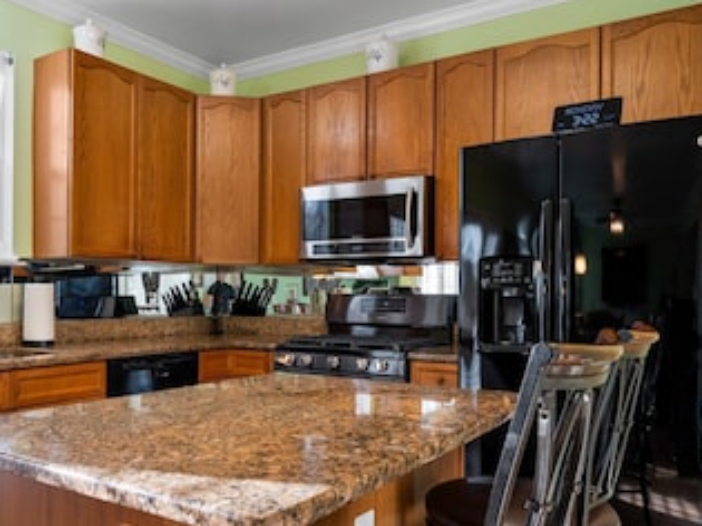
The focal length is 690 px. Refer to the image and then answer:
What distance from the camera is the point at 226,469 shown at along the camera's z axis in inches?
39.1

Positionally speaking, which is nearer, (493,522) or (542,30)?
(493,522)

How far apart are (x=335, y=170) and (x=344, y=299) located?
29.1 inches

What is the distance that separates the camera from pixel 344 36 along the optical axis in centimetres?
436

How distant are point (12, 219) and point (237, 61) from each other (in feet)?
6.66

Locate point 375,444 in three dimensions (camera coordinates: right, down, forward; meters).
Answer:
(0.04, 0.31, 1.18)

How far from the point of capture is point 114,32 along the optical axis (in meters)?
3.96

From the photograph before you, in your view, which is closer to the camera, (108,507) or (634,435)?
(108,507)

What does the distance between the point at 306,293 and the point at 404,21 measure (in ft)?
5.51

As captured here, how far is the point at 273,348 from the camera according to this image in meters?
3.63

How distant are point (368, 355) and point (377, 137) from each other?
4.17 feet

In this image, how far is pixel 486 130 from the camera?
11.9 feet

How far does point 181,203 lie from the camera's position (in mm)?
4004

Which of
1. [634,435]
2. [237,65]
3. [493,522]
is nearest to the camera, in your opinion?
[493,522]

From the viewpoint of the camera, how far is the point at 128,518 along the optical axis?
1.01 meters

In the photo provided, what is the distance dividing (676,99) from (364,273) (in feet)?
5.65

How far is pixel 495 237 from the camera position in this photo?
9.82 ft

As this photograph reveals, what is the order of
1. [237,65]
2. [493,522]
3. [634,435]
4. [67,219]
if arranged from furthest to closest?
[237,65]
[67,219]
[634,435]
[493,522]

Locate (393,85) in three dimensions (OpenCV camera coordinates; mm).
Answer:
(200, -942, 3873)

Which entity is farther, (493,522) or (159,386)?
(159,386)

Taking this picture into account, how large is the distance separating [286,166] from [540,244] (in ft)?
5.87

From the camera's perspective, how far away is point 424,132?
377 cm

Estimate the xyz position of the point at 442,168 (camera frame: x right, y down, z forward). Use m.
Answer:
(0.44, -0.48, 3.73)
